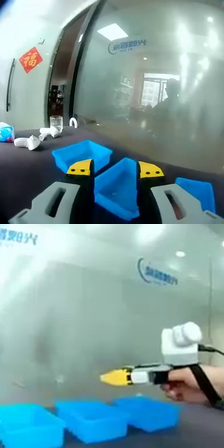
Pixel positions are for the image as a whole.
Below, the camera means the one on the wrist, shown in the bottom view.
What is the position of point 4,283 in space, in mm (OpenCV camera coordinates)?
(-314, -166, 645)

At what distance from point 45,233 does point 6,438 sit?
62.4cm

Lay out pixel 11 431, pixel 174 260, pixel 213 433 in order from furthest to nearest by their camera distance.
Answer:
1. pixel 174 260
2. pixel 213 433
3. pixel 11 431

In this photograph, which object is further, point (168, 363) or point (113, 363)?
point (113, 363)

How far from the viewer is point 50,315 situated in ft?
2.400

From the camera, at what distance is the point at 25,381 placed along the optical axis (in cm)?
68.4

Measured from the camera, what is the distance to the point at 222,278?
130.5 centimetres

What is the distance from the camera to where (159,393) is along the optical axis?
1.015m

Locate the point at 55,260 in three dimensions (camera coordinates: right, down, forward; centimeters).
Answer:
(-18.2, -25.2, 73.5)

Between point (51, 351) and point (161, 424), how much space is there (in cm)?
40.1

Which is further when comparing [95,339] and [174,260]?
[174,260]

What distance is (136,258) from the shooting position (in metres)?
0.922

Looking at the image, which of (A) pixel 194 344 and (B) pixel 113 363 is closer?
(A) pixel 194 344

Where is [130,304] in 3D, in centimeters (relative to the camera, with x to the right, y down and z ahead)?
(7.0, -12.4, 90.9)

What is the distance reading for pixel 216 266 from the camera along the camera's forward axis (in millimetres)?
1270

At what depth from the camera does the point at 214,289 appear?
125.2cm

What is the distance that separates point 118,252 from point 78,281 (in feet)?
0.685

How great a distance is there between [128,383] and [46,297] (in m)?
0.429

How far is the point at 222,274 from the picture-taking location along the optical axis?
4.295ft

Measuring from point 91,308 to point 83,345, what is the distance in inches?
5.12

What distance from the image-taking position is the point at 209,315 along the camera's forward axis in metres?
1.221

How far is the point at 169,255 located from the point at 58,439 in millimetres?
919

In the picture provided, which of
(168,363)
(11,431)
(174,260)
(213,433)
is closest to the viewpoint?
(11,431)
